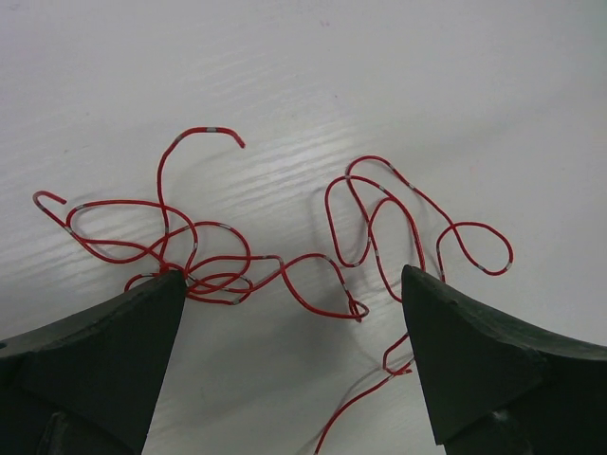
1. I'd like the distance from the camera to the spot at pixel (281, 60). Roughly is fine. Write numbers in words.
seven inches
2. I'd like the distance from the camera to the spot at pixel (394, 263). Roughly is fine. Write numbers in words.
seven inches
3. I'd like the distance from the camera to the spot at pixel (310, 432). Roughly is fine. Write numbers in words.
seven inches
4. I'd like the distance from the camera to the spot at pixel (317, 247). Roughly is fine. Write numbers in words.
seven inches
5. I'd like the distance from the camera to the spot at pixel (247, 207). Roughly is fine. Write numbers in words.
six inches
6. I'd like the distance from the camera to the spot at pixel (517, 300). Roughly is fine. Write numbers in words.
eight inches
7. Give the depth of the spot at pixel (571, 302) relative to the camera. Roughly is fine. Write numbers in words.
eight inches
